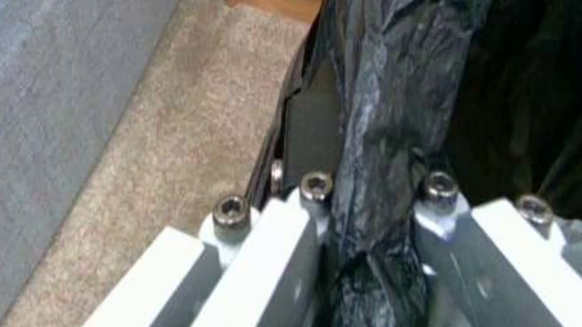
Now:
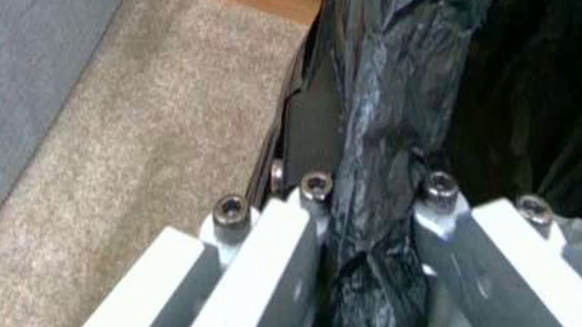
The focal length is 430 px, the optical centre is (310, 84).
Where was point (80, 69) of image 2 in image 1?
[135, 82]
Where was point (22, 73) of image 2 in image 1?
[88, 87]
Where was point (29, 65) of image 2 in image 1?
[94, 79]
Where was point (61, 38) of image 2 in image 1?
[121, 53]
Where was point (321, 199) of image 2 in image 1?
on the gripper
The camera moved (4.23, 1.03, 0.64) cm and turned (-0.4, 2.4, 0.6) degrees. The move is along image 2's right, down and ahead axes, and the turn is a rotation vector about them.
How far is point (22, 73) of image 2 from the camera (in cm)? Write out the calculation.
Match in image 1: (88, 87)
Lens distortion: small
Without the rotation = (88, 87) rotated by (0.4, -2.4, -0.6) degrees = (65, 87)
Disparity in x = 65 - 22 = 43 px
Pixels from centre = 65 - 310 = -245 px
Depth = (focal length * move right - pixels from centre * move ahead) / disparity = (430 * 4.23 - (-245) * 0.64) / 43 = (1818.9 - (-156.8)) / 43 = 1975.7 / 43 = 45.9 cm
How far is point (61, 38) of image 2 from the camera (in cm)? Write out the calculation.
Match in image 1: (121, 53)
Lens distortion: small, but non-square pixels can throw off triangulation
Depth by eye: about 50.5 cm
